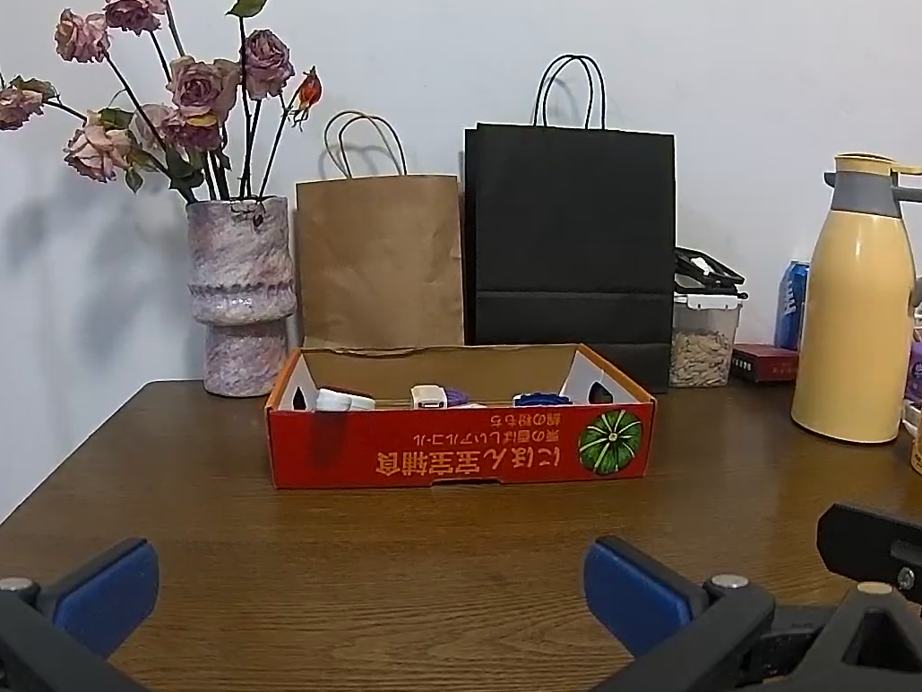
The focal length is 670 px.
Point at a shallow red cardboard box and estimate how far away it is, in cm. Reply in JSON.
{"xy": [393, 445], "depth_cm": 54.4}
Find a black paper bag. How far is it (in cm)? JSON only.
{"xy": [567, 250], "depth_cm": 76.8}
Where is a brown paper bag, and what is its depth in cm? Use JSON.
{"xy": [378, 242], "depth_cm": 81.7}
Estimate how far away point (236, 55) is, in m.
0.810
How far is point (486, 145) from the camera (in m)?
0.747
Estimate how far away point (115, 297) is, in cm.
90.0
